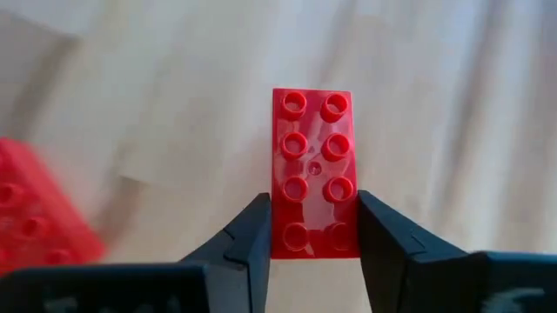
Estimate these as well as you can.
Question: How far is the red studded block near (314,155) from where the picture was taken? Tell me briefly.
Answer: Close to 102 millimeters.

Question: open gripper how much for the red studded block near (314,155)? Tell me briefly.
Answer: Probably around 30 millimeters.

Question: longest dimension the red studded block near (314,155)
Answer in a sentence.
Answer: I'd put the red studded block near (314,155) at 60 millimeters.

